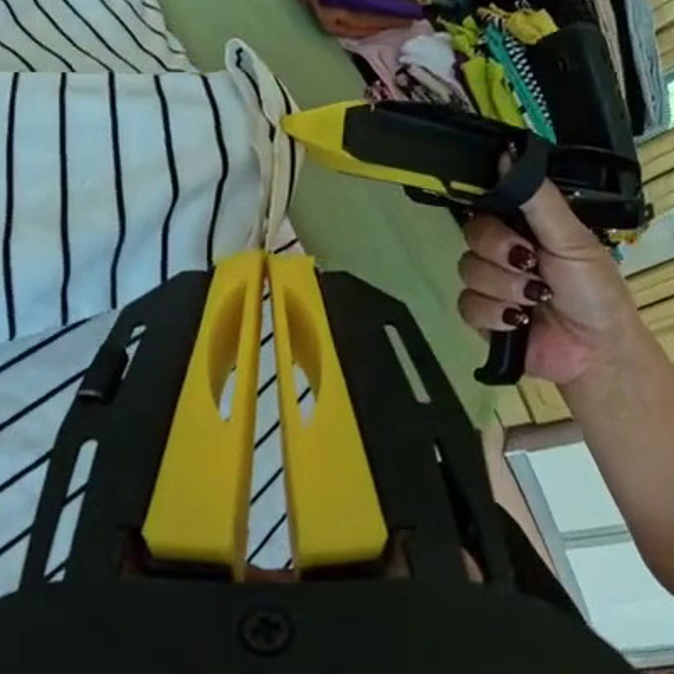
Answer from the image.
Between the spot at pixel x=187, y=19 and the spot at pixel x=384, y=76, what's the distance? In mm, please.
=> The distance is about 451 mm.
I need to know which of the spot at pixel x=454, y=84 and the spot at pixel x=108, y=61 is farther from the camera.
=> The spot at pixel x=454, y=84 is further.
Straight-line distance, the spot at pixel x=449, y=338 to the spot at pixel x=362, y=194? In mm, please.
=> 290 mm or so.
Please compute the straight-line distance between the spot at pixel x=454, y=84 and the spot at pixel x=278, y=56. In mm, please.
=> My estimate is 359 mm.
